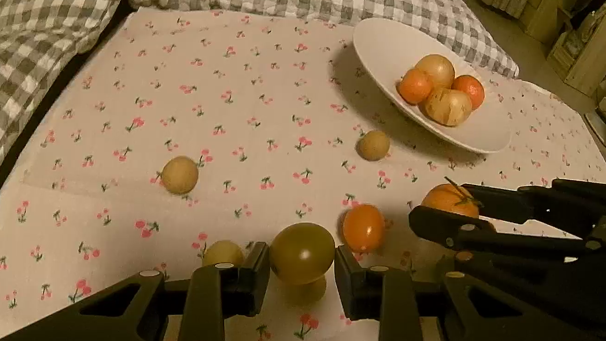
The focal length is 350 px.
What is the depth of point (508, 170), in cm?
35.0
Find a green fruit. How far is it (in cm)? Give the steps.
Pixel: (302, 252)
Endpoints: (298, 222), (306, 283)
Apparent span = √((306 − 298)² + (283 − 222)²) = 62 px
True span ≈ 2.8 cm
Depth = focal length × true span ÷ apparent span = 350 × 2.8 ÷ 62 = 15.8 cm
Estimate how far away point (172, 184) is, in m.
0.239
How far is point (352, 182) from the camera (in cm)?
29.1
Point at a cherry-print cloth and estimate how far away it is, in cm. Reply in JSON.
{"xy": [271, 103], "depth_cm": 33.0}
